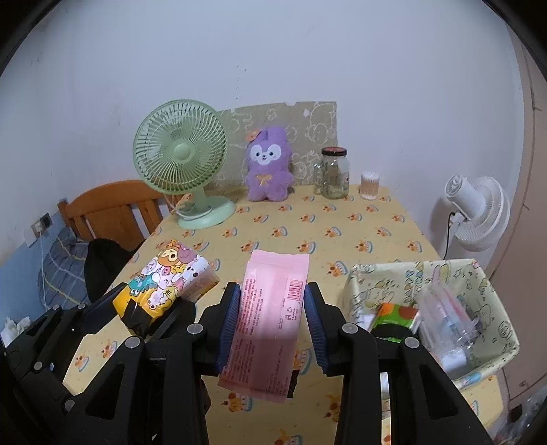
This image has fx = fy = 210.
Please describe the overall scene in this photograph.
A black robotic gripper holds a flat pink item above a table covered with a patterned cloth. On the table are a green desk fan, a purple plush toy, a glass jar and an open box containing several items. A wooden chair stands to the left, and a white fan is visible on the right.
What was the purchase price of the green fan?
The price of the green fan cannot be determined from the photograph.
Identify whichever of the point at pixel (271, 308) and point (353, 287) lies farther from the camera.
Point (353, 287)
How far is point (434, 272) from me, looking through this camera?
About 198 millimeters
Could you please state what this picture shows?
The picture shows a black robotic gripper in front of a table that holds various household items, with a pale wall behind it.
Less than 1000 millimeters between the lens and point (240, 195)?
Yes
